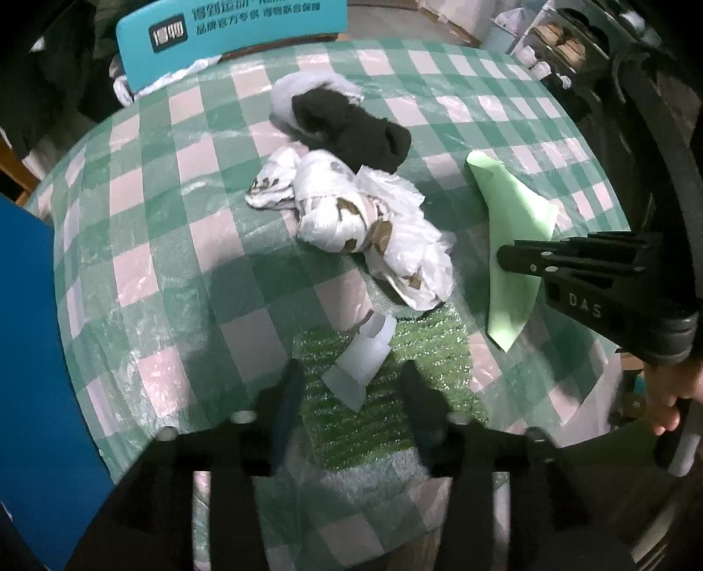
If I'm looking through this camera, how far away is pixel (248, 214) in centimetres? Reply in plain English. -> In camera coordinates, pixel (248, 214) has a depth of 15.6 cm.
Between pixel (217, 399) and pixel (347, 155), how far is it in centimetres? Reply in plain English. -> The actual distance between pixel (347, 155) and pixel (217, 399) is close to 15.9 cm.
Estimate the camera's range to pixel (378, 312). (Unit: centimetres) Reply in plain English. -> The range from the camera to pixel (378, 312) is 16.1 cm.
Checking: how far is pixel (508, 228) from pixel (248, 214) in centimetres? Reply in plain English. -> The segment joining pixel (508, 228) and pixel (248, 214) has a length of 19.2 cm.
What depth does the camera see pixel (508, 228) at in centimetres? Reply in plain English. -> The photo places pixel (508, 228) at a depth of 18.4 cm.
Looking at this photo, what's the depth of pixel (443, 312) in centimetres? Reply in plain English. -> Measured from the camera, pixel (443, 312) is 15.8 cm away.
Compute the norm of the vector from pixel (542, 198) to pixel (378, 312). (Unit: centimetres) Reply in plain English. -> In the real scene, pixel (542, 198) and pixel (378, 312) are separated by 20.7 cm, point to point.
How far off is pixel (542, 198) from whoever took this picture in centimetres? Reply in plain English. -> By my estimate, pixel (542, 198) is 20.3 cm from the camera.
